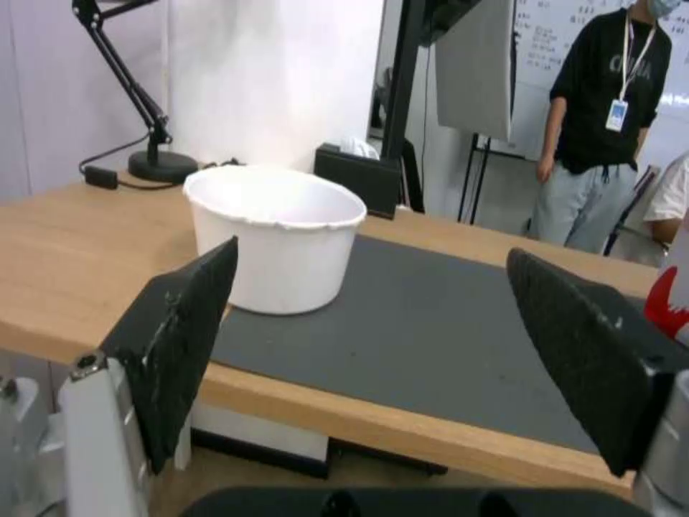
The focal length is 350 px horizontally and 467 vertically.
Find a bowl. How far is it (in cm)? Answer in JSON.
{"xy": [276, 233], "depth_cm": 35.6}
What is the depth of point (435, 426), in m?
0.310
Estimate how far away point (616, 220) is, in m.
2.037
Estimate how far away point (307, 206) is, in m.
0.545
